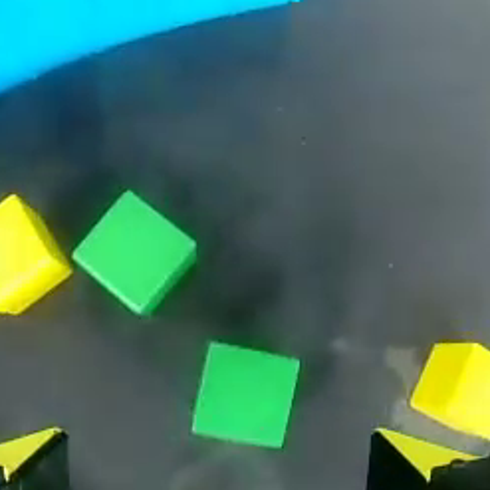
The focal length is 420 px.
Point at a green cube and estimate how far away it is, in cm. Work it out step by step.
Location: (245, 393)
Opposite edges: (199, 387), (293, 406)
Apparent size = √((293 - 199)² + (406 - 387)²) = 96 px
Actual size ≈ 2.9 cm
Distance = focal length × actual size / apparent size = 420 × 2.9 / 96 = 12.7 cm
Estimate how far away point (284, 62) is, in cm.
17.4
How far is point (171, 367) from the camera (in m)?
0.153
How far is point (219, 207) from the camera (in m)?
0.162
